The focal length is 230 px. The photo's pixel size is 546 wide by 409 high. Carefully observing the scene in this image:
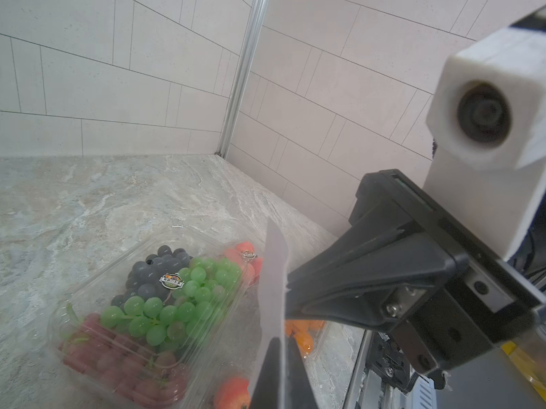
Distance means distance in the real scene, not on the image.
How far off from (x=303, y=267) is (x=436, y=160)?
89mm

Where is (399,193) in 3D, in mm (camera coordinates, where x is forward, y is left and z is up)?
(118, -67, 5)

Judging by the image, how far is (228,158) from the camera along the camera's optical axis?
94.1 centimetres

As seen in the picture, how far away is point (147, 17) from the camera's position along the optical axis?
1.799 ft

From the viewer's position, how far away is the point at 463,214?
110 mm

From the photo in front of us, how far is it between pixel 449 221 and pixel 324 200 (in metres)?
0.67

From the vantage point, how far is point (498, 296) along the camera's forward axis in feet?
0.30

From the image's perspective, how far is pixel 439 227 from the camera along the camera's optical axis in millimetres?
105

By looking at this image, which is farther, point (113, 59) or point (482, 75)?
point (113, 59)

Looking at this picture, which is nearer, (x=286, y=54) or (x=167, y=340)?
(x=167, y=340)

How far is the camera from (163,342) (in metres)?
0.23

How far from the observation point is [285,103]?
0.77m

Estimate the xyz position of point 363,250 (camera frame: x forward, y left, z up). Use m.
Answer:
(0.109, -0.044, -0.022)

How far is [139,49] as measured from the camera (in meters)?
0.56

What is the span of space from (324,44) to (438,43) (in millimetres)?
283

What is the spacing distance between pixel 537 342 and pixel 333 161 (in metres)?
0.60

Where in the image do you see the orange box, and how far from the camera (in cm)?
[303,336], 31.8 cm

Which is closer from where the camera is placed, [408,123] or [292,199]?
[408,123]
